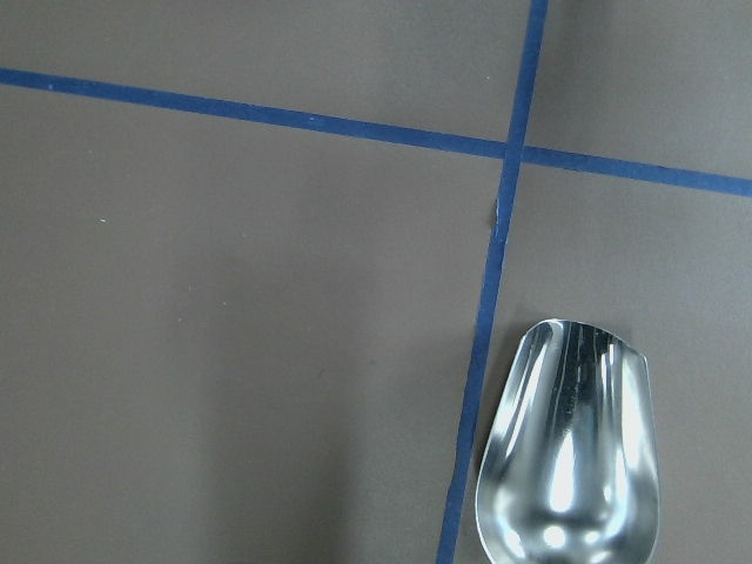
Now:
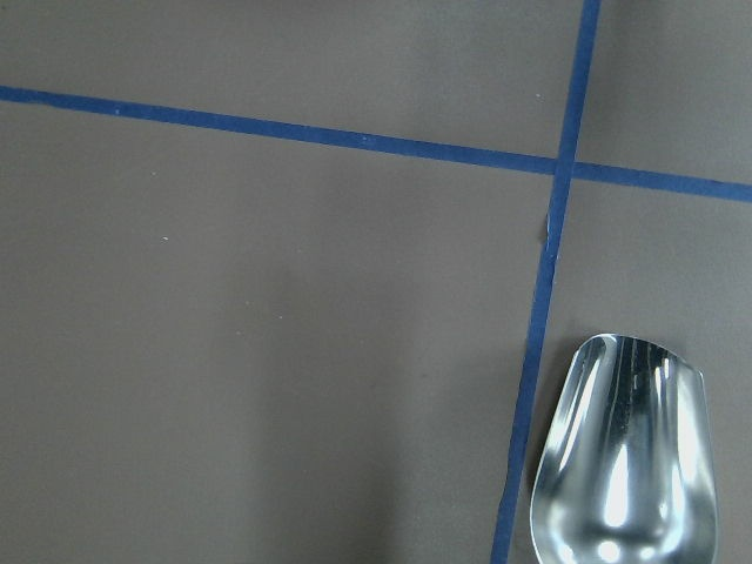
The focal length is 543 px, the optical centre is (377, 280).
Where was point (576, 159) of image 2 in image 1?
[525, 143]
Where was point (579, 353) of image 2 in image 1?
[526, 338]
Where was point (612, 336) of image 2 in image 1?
[559, 322]
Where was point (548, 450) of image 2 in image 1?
[494, 436]
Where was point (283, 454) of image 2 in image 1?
[228, 444]
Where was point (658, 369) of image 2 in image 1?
[604, 354]
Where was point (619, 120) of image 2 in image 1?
[568, 104]
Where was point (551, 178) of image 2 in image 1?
[501, 161]
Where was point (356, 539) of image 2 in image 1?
[303, 530]
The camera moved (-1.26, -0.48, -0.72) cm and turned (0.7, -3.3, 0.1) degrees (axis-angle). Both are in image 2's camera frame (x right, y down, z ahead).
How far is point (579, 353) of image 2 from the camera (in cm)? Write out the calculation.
Same point in image 1: (526, 338)
Lens distortion: small
Corrected for the turn = (526, 338) rotated by (-0.7, 3.3, -0.1) degrees = (561, 346)
Disparity in x = 561 - 579 = -18 px
Pixels from centre = 561 - 377 = 184 px
Depth = (focal length * move right - pixels from centre * move ahead) / disparity = (543 * (-1.26) - 184 * (-0.72)) / (-18) = (-684.18 - (-132.48)) / (-18) = -551.7 / (-18) = 30.7 cm
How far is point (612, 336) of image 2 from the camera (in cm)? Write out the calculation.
Same point in image 1: (559, 322)
Lens distortion: small
Corrected for the turn = (559, 322) rotated by (-0.7, 3.3, -0.1) degrees = (595, 329)
Disparity in x = 595 - 612 = -17 px
Pixels from centre = 595 - 377 = 218 px
Depth = (focal length * move right - pixels from centre * move ahead) / disparity = (543 * (-1.26) - 218 * (-0.72)) / (-17) = (-684.18 - (-156.96)) / (-17) = -527.22 / (-17) = 31.0 cm
